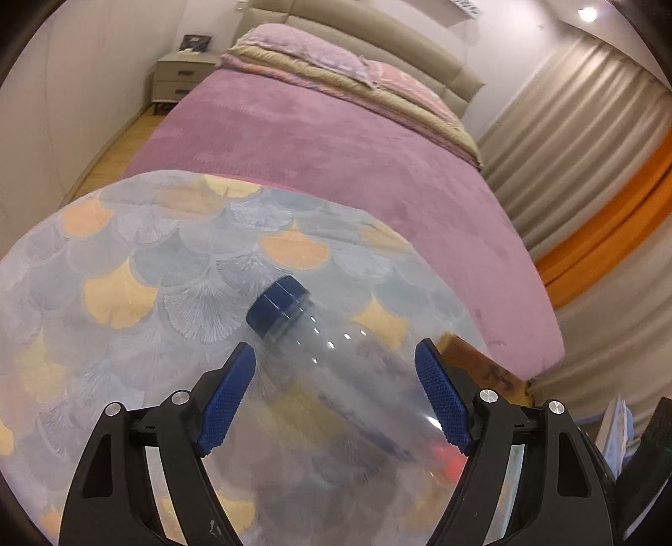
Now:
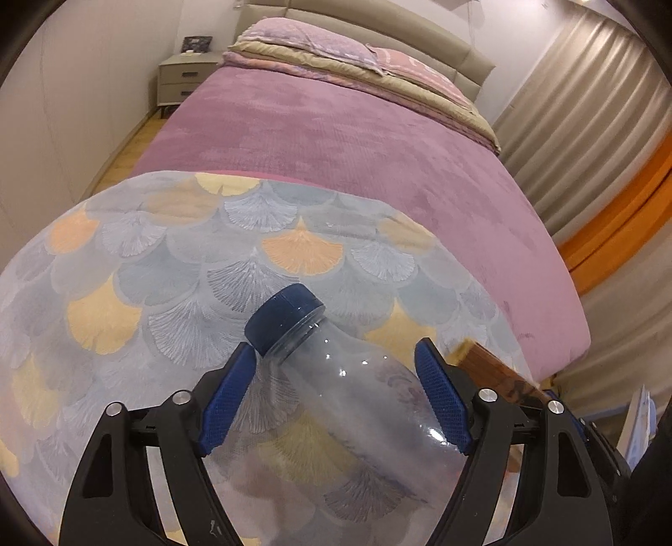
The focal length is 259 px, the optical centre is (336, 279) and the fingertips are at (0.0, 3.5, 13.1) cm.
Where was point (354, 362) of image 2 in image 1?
[339, 338]
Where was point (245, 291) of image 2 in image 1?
[249, 278]
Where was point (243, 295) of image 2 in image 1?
[248, 282]
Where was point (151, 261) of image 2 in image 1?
[165, 249]
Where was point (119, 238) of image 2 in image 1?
[134, 227]
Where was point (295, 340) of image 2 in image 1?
[288, 321]
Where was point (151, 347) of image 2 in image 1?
[165, 323]
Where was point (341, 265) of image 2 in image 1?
[327, 262]
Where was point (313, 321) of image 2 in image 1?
[303, 305]
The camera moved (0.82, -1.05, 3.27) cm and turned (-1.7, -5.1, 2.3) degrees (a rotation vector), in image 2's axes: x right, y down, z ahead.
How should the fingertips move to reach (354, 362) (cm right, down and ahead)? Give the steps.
Match in image 1: (339, 338)
Lens distortion: too large to triangulate
Estimated depth ≈ 12.6 cm
Right of the camera ≈ 0.9 cm
Down from the camera ≈ 4.2 cm
From the fingertips = (right, down, depth) - fingertips = (0.9, 4.2, 12.6) - (0.0, 3.5, 13.1) = (0.9, 0.7, -0.5) cm
Would the fingertips close on that exact spot? yes
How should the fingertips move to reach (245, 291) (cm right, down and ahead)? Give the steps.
Match in image 1: (249, 278)
Lens distortion: small
Corrected for the turn = (249, 278) rotated by (1.7, 5.1, -2.3) degrees = (274, 273)
Disparity in x = 274 - 245 = 29 px
Pixels from centre = 274 - 336 = -62 px
Depth = (focal length · move right - pixels from centre · move ahead) / disparity = (259 · 0.82 - (-62) · 3.27) / 29 = (212.38 - (-202.74)) / 29 = 415.12 / 29 = 14.3 cm
Right of the camera ≈ -5.3 cm
Down from the camera ≈ 0.7 cm
From the fingertips = (right, down, depth) - fingertips = (-5.3, 0.7, 14.3) - (0.0, 3.5, 13.1) = (-5.3, -2.8, 1.2) cm
Would the fingertips close on that exact spot? no
